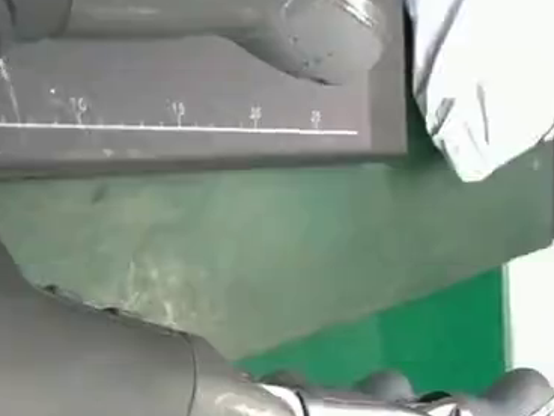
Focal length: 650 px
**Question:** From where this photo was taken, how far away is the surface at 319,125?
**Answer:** ~39.1 centimetres

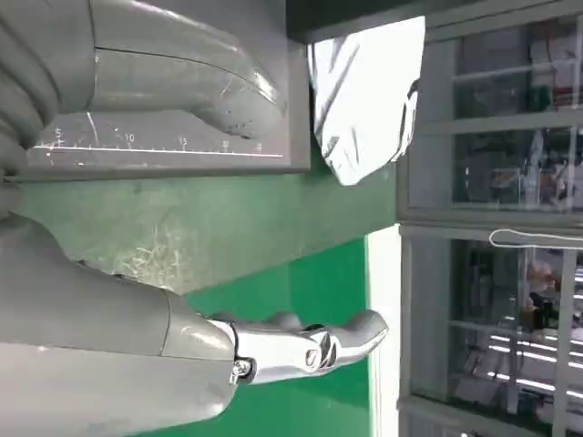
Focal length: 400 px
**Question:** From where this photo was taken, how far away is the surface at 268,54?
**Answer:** ~41.0 centimetres

